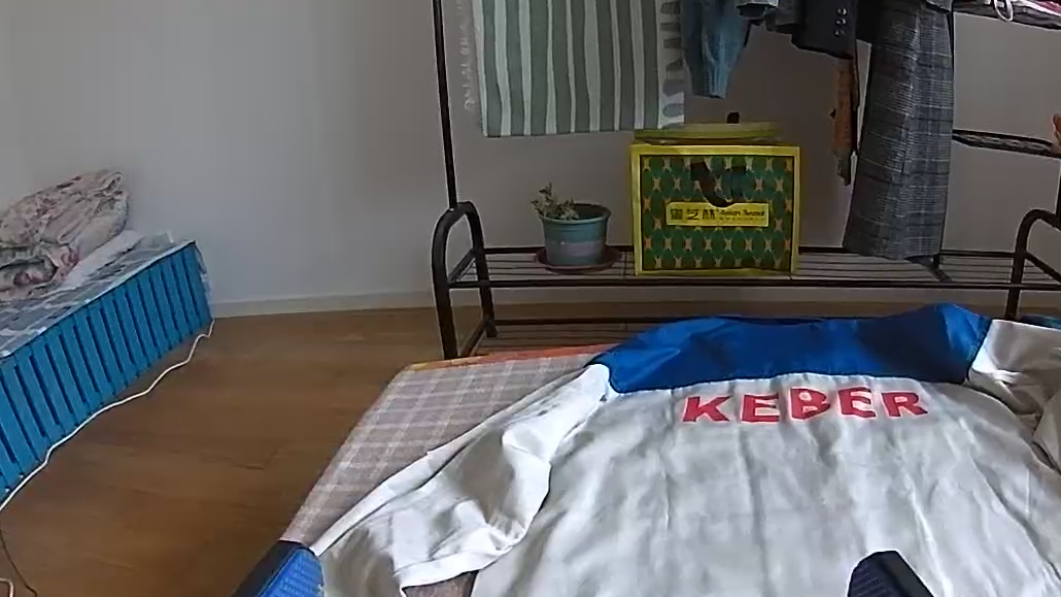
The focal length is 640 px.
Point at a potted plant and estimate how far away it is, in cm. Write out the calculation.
Location: (574, 229)
Edge pixels: (571, 200), (571, 268)
Apparent span = 268 - 200 = 68 px
Physical span ≈ 14.7 cm
Distance = focal length × physical span / apparent span = 640 × 14.7 / 68 = 138.4 cm
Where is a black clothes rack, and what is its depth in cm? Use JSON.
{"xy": [820, 270], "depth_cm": 132.2}
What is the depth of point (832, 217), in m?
1.46
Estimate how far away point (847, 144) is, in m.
1.11
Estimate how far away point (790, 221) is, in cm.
118.8
